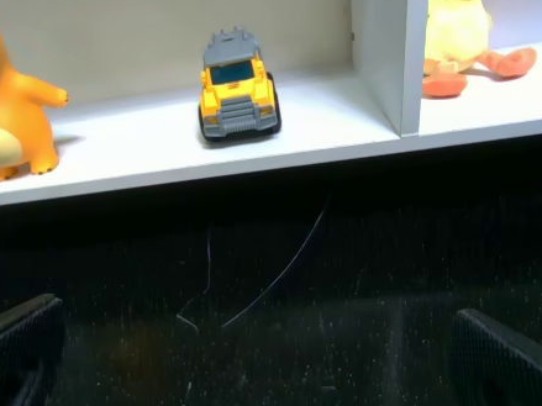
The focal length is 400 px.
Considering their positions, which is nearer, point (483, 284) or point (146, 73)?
point (483, 284)

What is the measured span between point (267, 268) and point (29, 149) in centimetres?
21.8

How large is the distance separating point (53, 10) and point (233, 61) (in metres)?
0.238

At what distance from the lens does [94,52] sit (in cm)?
42.9

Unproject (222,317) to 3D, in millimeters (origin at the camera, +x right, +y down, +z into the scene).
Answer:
(-36, 85, 293)

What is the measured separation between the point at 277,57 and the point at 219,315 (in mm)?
288

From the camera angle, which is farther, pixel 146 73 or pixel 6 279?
pixel 146 73

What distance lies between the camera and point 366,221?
0.365 m

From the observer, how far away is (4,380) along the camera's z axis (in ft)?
0.238

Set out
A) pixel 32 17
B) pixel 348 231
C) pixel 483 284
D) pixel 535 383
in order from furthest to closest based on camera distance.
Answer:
pixel 32 17, pixel 348 231, pixel 483 284, pixel 535 383

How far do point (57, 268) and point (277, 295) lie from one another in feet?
0.704

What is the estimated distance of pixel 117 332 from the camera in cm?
29.1

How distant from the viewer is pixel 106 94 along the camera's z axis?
0.456m

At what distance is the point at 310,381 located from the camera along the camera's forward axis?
244 mm

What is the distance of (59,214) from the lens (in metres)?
0.440

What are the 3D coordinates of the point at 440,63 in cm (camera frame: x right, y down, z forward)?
(13.8, -11.5, 34.2)

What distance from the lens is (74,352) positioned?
0.918 feet

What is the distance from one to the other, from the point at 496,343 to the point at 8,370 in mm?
97

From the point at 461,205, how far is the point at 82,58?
0.418 metres

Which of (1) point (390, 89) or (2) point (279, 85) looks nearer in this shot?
(1) point (390, 89)

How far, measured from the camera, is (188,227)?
0.391m

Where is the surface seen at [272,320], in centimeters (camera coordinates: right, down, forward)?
(0.0, 8.4, 28.6)

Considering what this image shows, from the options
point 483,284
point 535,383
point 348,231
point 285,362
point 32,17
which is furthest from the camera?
point 32,17
